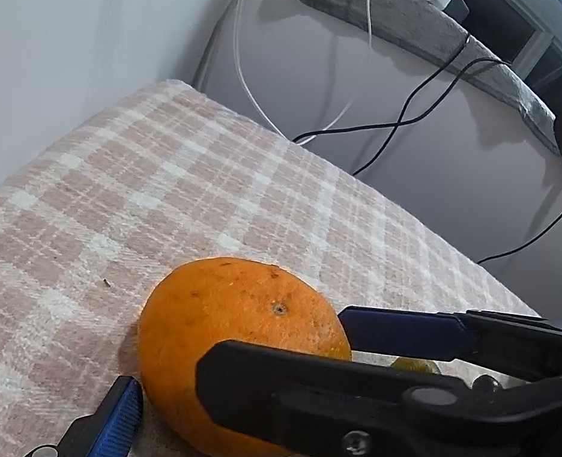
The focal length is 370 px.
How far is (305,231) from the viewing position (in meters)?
0.234

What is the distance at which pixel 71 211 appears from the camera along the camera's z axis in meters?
0.157

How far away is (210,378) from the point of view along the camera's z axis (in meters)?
0.071

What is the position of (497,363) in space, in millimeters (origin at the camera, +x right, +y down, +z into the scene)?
(81, 45, 112)

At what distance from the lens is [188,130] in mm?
257

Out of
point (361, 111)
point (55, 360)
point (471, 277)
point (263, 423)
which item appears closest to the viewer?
point (263, 423)

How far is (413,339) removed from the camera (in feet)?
0.452

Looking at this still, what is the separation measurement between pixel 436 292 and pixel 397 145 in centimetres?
25.1

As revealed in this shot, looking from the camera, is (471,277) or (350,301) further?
(471,277)

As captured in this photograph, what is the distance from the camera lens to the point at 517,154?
428mm

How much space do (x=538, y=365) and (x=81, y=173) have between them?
0.223 m

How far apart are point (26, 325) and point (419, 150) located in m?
0.467

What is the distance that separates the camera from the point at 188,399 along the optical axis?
89 millimetres

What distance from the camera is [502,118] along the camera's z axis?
15.97 inches

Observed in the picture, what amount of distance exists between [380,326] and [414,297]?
11.3 cm

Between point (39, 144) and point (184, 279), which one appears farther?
point (39, 144)

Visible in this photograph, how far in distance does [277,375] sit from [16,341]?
0.099 m

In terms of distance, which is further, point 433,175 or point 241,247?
point 433,175

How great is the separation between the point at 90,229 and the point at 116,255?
19mm

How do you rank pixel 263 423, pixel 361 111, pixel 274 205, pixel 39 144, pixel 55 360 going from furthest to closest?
pixel 361 111
pixel 274 205
pixel 39 144
pixel 55 360
pixel 263 423

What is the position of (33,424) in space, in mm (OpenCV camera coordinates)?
(-79, 60, 86)

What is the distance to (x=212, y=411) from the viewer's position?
0.070 metres

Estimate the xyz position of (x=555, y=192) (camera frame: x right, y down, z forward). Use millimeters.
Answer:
(410, -72, 441)
